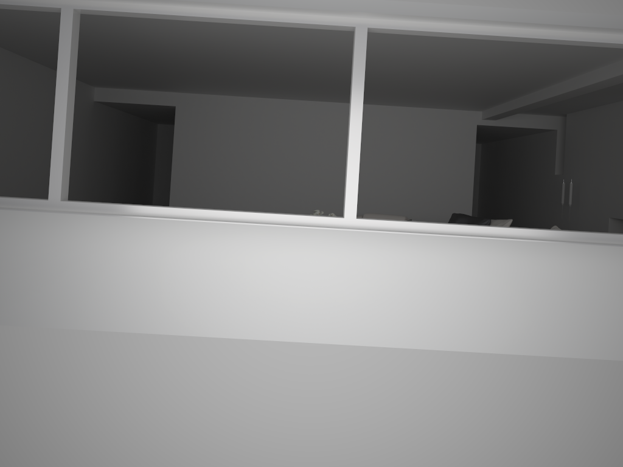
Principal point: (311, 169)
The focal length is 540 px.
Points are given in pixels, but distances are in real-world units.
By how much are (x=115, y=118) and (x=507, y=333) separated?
853cm

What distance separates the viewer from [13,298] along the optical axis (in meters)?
3.82

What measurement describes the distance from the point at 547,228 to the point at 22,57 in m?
8.62

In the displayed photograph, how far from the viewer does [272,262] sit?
3843mm

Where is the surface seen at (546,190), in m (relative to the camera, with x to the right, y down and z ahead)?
(4.20, 0.38, 9.56)

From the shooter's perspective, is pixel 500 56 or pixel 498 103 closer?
pixel 500 56

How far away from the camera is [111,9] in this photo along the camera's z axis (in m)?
3.54

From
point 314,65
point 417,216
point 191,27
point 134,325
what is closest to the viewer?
point 134,325

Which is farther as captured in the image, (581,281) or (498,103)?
(498,103)

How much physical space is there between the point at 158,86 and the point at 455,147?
200 inches

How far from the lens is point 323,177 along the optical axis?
30.3 feet

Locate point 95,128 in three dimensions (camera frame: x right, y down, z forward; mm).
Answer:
(-3764, -710, 9348)

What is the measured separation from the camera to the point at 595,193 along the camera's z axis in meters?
7.94

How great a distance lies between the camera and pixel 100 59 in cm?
671

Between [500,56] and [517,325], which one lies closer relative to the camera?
[517,325]

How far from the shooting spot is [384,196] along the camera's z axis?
9230mm

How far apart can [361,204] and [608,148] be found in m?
3.84

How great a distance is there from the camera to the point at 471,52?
5.25 m

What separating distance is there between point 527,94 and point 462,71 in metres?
1.75

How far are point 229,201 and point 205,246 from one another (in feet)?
17.7

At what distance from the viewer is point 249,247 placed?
12.6 ft

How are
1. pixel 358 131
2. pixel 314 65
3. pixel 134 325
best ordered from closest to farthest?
pixel 358 131 < pixel 134 325 < pixel 314 65

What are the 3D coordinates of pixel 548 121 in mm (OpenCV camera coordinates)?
(4108, -821, 9287)
